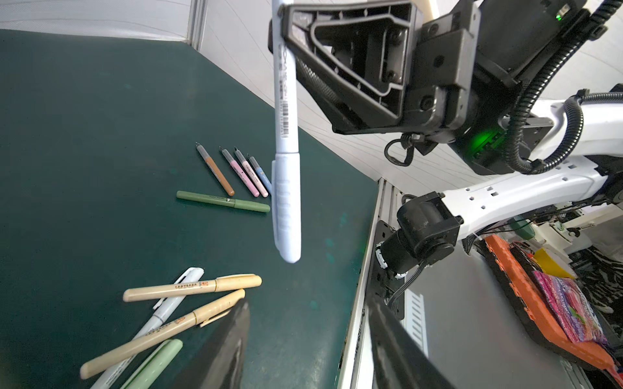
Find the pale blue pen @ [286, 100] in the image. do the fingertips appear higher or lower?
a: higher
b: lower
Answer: b: lower
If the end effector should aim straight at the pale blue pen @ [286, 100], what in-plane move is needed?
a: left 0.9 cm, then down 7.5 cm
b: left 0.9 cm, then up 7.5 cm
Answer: b: left 0.9 cm, then up 7.5 cm
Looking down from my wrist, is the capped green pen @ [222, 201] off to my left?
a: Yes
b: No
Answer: a: Yes
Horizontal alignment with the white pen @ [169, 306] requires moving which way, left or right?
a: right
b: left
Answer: b: left
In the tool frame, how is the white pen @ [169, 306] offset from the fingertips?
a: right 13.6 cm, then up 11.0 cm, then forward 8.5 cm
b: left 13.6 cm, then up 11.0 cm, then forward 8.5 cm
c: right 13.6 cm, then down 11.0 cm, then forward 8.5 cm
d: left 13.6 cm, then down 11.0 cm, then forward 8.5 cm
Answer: d: left 13.6 cm, then down 11.0 cm, then forward 8.5 cm
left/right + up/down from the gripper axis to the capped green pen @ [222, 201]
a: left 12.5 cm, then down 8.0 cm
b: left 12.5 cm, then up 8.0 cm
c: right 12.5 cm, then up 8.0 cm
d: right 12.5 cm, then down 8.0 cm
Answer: a: left 12.5 cm, then down 8.0 cm
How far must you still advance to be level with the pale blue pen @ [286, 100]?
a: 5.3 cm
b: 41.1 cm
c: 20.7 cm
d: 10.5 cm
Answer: a: 5.3 cm
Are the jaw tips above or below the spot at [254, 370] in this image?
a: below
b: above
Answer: b: above
